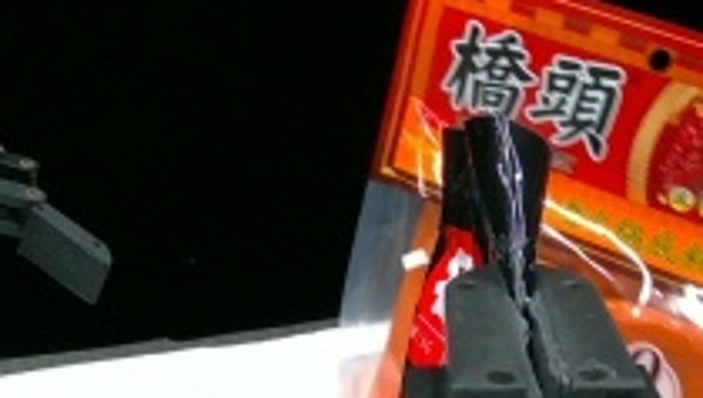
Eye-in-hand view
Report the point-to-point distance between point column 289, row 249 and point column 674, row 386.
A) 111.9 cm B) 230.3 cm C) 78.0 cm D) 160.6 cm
A) 111.9 cm
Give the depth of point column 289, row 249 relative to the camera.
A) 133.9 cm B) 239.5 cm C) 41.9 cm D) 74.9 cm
A) 133.9 cm
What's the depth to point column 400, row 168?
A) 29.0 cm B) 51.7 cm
A) 29.0 cm
